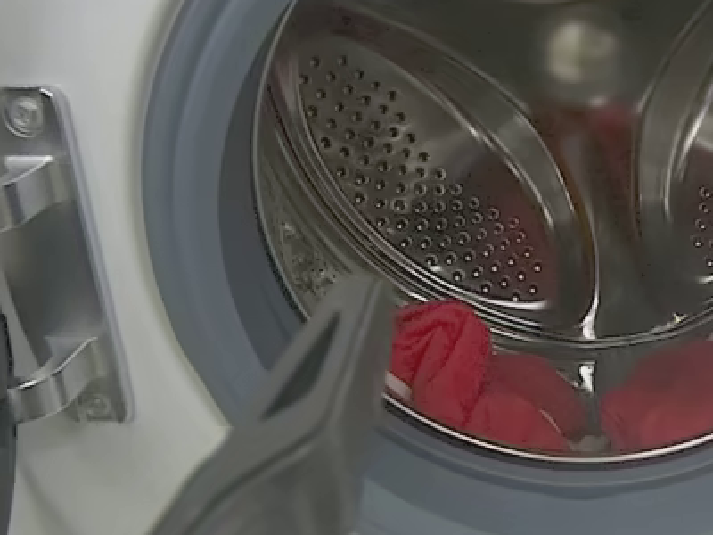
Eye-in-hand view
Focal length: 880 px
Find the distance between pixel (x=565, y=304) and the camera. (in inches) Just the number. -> 30.4
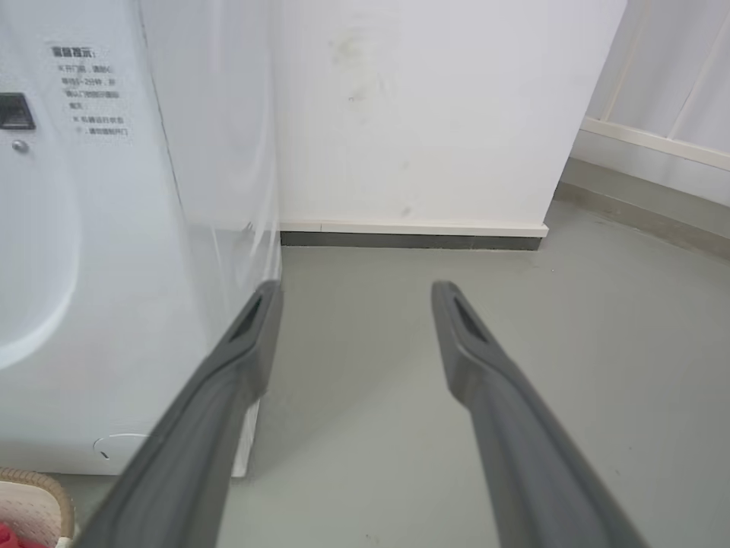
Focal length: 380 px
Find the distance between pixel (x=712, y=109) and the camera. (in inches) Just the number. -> 44.7
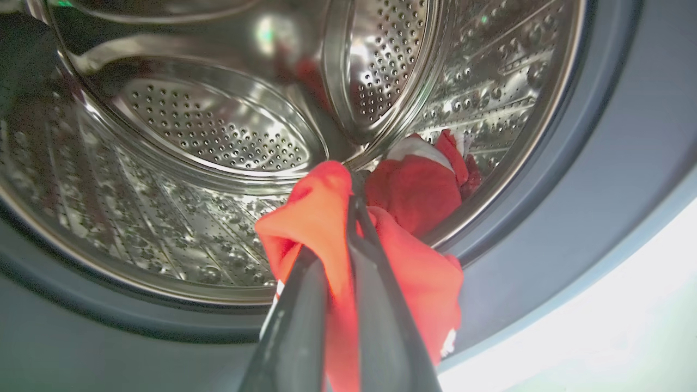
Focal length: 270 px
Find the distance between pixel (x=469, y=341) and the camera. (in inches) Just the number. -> 7.5
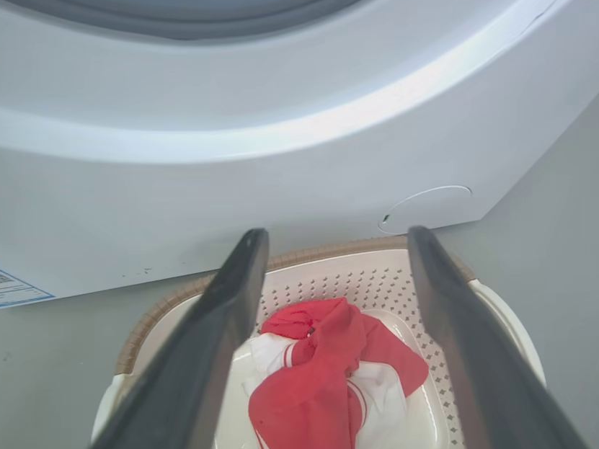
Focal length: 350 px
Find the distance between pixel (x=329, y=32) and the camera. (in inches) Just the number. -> 8.4
